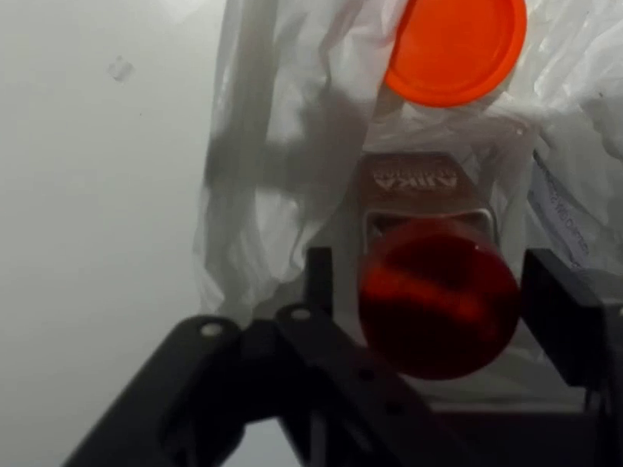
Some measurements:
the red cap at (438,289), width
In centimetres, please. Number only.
4.2

